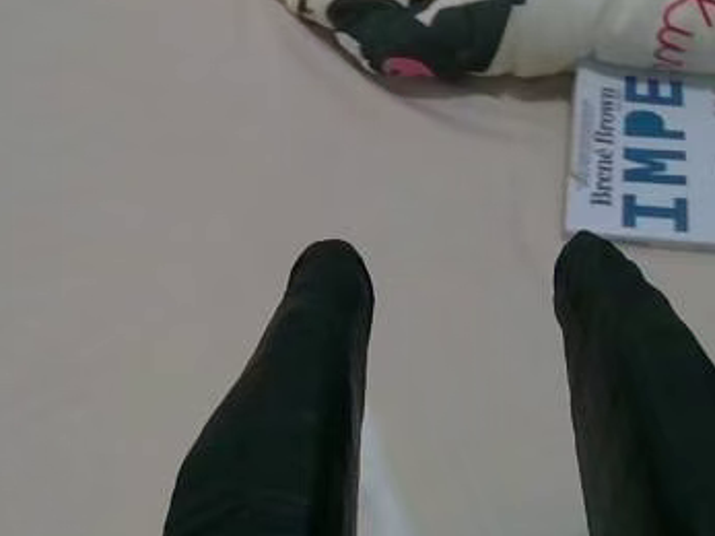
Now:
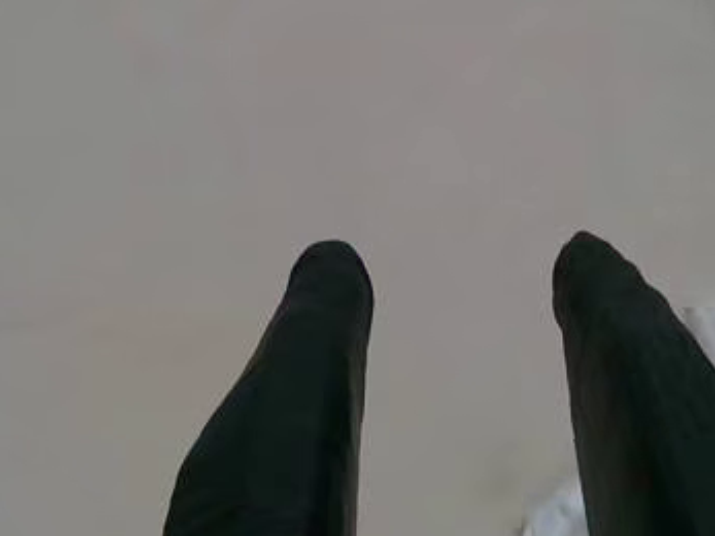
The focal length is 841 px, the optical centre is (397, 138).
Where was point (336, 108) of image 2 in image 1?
out of view
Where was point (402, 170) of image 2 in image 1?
[23, 312]
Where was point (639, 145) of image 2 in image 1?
[241, 247]
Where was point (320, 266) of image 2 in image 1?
on the gripper
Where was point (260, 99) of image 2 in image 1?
out of view
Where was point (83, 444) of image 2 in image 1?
out of view
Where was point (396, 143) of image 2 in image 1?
[22, 283]
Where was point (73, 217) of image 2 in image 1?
out of view
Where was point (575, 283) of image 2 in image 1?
on the gripper
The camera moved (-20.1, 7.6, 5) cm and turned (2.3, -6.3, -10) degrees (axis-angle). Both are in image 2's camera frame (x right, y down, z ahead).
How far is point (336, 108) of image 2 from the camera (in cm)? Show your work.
Match in image 1: out of view, so can't triangulate
Estimated depth ≈ 55.2 cm
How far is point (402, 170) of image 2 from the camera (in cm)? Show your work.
Match in image 1: (23, 312)
Lens distortion: small
With the camera's turn undone = (23, 312) rotated by (-2.3, 6.3, 10) degrees = (100, 281)
Shift in x = 100 - 402 = -302 px
Pixels from centre = 100 - 397 = -297 px
Depth = (focal length * move right - pixels from centre * move ahead) / shift = (841 * (-20.1) - (-297) * 5) / (-302) = (-16904.1 - (-1485)) / (-302) = -15419.1 / (-302) = 51.1 cm
